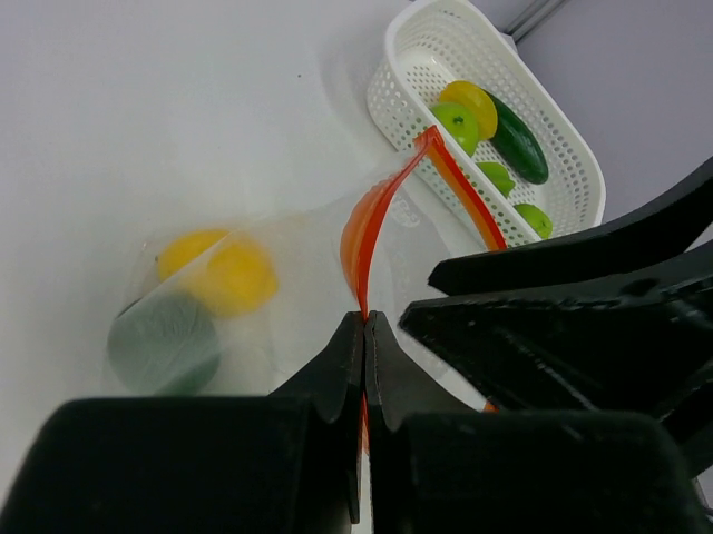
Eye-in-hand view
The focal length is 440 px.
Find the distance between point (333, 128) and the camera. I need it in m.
0.49 metres.
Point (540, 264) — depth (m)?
0.18 metres.
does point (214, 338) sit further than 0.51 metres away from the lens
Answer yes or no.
No.
